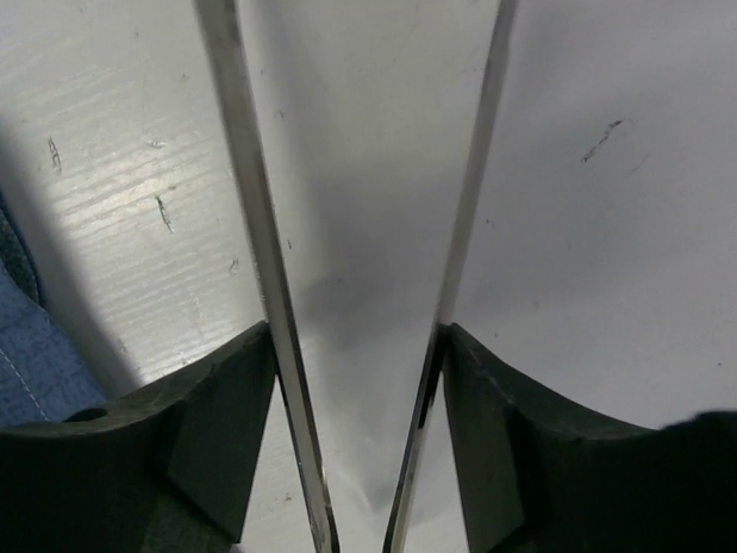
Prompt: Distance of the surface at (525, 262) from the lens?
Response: Estimated at 0.171 metres.

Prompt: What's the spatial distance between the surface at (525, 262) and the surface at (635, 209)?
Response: Estimated: 0.044 metres.

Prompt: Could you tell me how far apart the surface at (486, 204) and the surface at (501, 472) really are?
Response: I get 0.106 metres.

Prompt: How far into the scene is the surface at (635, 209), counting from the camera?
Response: The surface at (635, 209) sits about 0.168 metres away.

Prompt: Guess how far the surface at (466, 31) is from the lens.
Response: The camera is 0.149 metres from the surface at (466, 31).

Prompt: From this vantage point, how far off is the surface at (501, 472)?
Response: 0.076 metres, roughly.

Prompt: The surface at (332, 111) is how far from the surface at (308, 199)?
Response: Somewhere around 0.030 metres.

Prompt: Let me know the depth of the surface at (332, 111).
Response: 0.152 metres or so.

